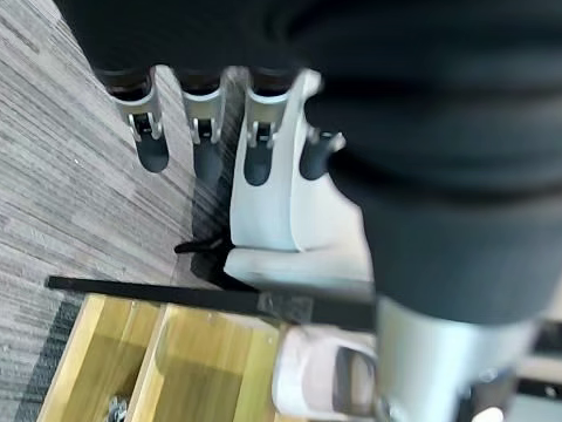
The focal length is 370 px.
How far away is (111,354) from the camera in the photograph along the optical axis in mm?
557

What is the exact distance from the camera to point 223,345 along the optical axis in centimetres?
49.8

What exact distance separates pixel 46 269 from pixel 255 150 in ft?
1.891

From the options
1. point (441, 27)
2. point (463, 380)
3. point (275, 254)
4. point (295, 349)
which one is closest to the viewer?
point (441, 27)

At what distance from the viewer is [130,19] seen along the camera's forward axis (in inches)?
2.73

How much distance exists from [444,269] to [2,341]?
2.208 ft

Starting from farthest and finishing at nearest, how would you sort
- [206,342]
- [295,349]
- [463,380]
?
[206,342] > [295,349] > [463,380]

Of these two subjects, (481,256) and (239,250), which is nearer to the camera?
(481,256)

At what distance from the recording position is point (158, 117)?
0.150 meters

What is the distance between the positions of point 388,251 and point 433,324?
1.6cm

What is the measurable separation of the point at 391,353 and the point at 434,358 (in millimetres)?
10

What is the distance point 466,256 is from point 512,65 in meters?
0.026

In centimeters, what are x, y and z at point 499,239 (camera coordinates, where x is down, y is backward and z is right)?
(0.4, -5.2, 3.0)

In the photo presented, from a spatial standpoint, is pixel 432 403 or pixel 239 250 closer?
pixel 432 403

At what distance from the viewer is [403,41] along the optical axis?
0.048 m

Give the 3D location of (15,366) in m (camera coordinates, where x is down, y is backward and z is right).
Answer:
(0.242, -0.533, -0.414)

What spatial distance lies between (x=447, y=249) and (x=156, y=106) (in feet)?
0.398

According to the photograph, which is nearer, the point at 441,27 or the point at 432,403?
the point at 441,27

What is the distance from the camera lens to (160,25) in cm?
7.0

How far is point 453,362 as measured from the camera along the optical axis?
0.069m

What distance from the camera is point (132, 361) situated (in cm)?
58.1

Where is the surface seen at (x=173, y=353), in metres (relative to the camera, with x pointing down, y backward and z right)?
(0.179, -0.440, -0.135)

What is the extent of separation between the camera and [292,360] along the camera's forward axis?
0.321 meters
